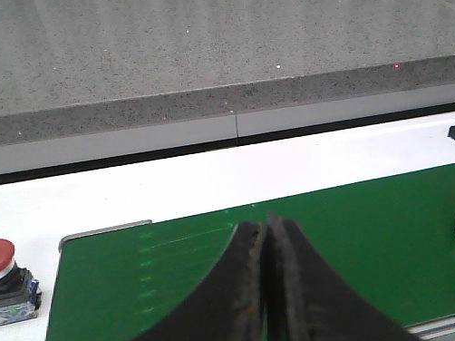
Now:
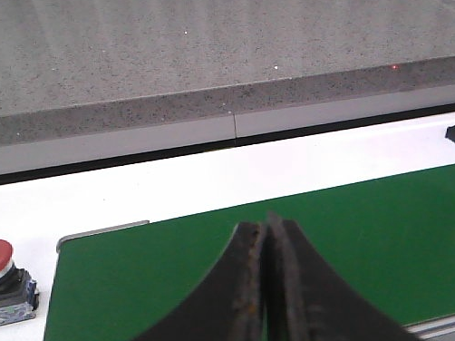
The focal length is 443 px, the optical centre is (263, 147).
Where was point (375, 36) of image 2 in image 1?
[377, 35]
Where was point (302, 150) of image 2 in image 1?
[304, 149]
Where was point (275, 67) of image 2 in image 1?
[278, 66]
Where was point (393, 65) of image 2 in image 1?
[396, 64]
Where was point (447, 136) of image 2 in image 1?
[449, 135]
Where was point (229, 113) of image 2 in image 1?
[231, 113]
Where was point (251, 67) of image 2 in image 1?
[253, 66]
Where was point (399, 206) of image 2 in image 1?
[402, 205]
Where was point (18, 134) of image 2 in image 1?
[20, 134]
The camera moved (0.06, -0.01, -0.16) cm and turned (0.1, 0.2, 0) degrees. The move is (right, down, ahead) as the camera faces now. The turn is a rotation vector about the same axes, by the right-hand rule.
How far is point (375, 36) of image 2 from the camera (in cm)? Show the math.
Same point in image 1: (377, 35)
Lens distortion: small
Without the rotation = (377, 35) rotated by (-0.1, -0.2, 0) degrees = (375, 36)
Shift in x = 375 - 375 = 0 px, too small to triangulate
Depth ~ 64.4 cm
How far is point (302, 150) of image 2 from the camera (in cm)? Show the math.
Same point in image 1: (304, 149)
Lens distortion: small
Without the rotation = (304, 149) rotated by (-0.1, -0.2, 0) degrees = (302, 150)
Shift in x = 302 - 302 = 0 px, too small to triangulate
Depth ~ 59.5 cm
